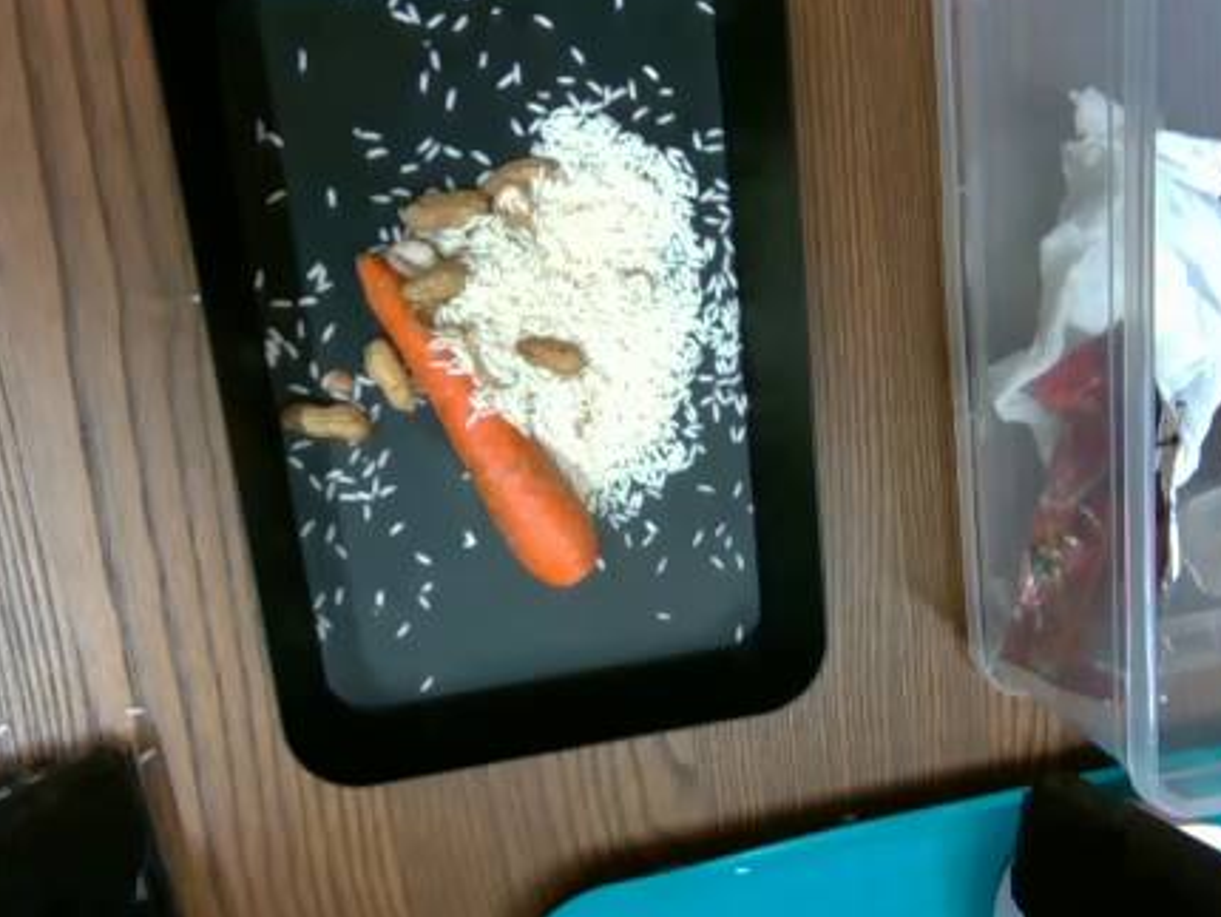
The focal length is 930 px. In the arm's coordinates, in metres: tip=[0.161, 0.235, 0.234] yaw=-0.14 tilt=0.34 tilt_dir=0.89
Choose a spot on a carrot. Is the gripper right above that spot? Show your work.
Carrot: at (538, 512)
Spot straight below the gripper: (458, 468)
Gap right in the image ≈ 0.026 m
Gap up in the image ≈ -0.012 m
Image right, in the arm's axes = (cos(yaw), sin(yaw)) = (cos(-0.14), sin(-0.14)) = (0.990, -0.140)
Image up, in the arm's axes = (-sin(yaw), cos(yaw)) = (0.140, 0.990)
Move = gap right · image right + gap up · image up = 0.026 · (0.990, -0.140) + (-0.012) · (0.140, 0.990) = (0.024, -0.016) m
Target = tip + move = (0.161, 0.235) + (0.024, -0.016) = (0.185, 0.219) m
Distance to move = √(0.024² + (-0.016)²) = 0.029 m
Lined up (within 0.02 m)? 0.029 ≥ 0.02, so no
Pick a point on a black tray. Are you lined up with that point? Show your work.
Black tray: at (532, 668)
Spot straight below the gripper: (458, 468)
Gap right in the image ≈ 0.027 m
Gap up in the image ≈ -0.076 m
Image right, in the arm's axes = (cos(yaw), sin(yaw)) = (cos(-0.14), sin(-0.14)) = (0.990, -0.140)
Image up, in the arm's axes = (-sin(yaw), cos(yaw)) = (0.140, 0.990)
Move = gap right · image right + gap up · image up = 0.027 · (0.990, -0.140) + (-0.076) · (0.140, 0.990) = (0.016, -0.079) m
Target = tip + move = (0.161, 0.235) + (0.016, -0.079) = (0.177, 0.156) m
Distance to move = √(0.016² + (-0.079)²) = 0.081 m
Lined up (within 0.02 m)? 0.081 ≥ 0.02, so no
